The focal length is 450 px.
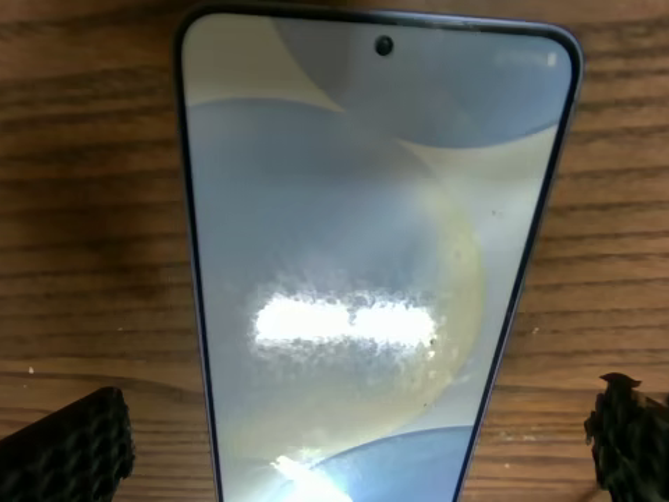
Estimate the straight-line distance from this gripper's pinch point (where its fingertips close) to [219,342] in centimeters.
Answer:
4.1

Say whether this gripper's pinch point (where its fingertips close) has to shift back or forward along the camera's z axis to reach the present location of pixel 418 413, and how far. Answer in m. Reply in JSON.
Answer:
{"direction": "forward", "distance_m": 0.037}

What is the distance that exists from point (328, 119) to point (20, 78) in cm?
6.0

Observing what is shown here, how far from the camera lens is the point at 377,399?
5.08 inches

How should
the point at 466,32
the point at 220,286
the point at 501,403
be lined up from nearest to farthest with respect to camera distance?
1. the point at 466,32
2. the point at 220,286
3. the point at 501,403

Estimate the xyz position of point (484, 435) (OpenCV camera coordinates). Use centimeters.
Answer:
(4.7, 5.8, 14.0)

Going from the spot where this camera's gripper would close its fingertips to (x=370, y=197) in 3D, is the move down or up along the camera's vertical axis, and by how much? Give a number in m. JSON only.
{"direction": "up", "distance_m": 0.046}

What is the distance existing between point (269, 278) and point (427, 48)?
0.062 metres

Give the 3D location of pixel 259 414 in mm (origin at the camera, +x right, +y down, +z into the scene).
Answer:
(-21, 47, 131)

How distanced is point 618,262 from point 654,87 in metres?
0.043

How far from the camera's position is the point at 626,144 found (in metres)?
0.098

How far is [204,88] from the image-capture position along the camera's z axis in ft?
0.296

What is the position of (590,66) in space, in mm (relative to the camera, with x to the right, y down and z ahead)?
(52, -38, 90)

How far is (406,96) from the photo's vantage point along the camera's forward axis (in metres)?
0.092

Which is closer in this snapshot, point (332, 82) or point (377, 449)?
point (332, 82)

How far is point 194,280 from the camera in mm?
111

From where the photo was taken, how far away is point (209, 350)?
0.395ft

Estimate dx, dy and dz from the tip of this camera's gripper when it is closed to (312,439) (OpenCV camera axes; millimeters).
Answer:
(-8, 23, 41)

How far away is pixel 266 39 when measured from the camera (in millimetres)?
87

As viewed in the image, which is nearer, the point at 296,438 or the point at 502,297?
the point at 502,297

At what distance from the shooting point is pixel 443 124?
0.095 meters

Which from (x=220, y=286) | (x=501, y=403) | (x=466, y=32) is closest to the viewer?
(x=466, y=32)

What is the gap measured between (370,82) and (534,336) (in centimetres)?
8.1

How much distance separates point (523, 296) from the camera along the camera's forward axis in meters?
0.116

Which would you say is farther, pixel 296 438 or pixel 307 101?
pixel 296 438

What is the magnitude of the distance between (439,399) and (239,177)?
0.275 feet
